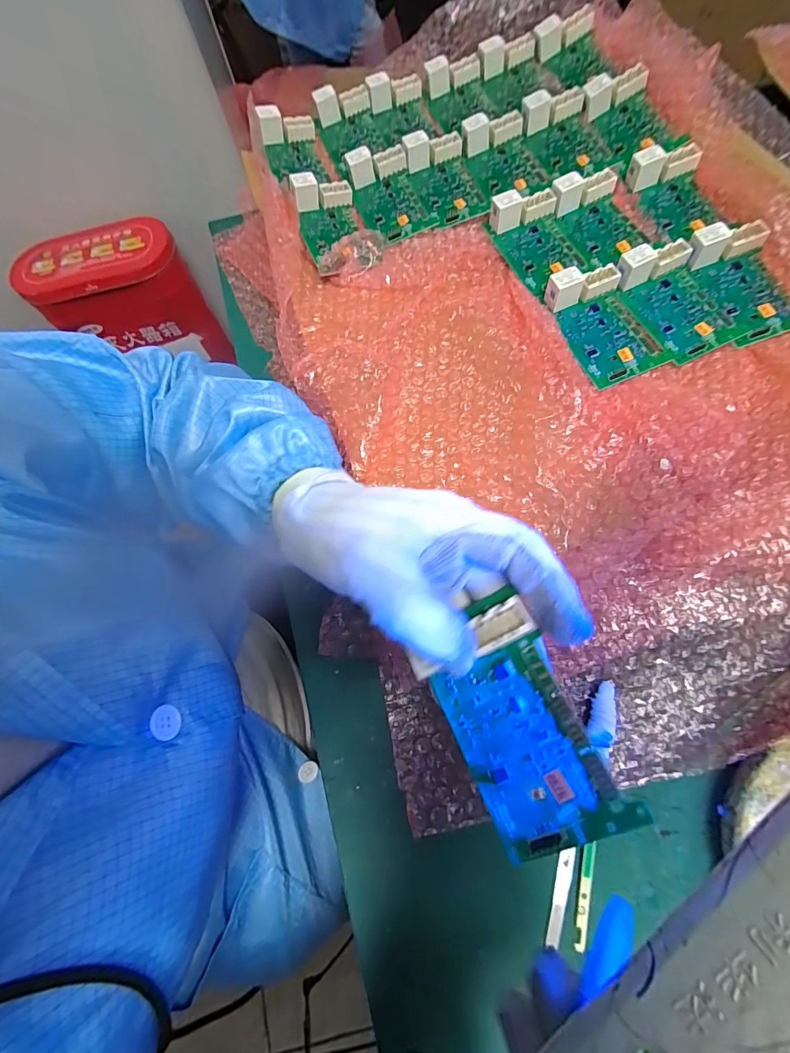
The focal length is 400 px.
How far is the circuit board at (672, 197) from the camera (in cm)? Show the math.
Opposite edges: (649, 144), (697, 230)
True size ≈ 8.4 cm
Apparent size = √((697 − 649)² + (230 − 144)²) = 98 px
Depth = focal length × true size / apparent size = 400 × 8.4 / 98 = 34.3 cm
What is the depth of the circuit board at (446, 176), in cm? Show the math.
Opposite edges: (418, 131), (457, 223)
True size ≈ 9.1 cm
Apparent size = √((457 − 418)² + (223 − 131)²) = 100 px
Depth = focal length × true size / apparent size = 400 × 9.1 / 100 = 36.4 cm
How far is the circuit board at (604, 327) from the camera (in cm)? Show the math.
Opposite edges: (570, 267), (633, 376)
True size ≈ 9.6 cm
Apparent size = √((633 − 570)² + (376 − 267)²) = 126 px
Depth = focal length × true size / apparent size = 400 × 9.6 / 126 = 30.5 cm
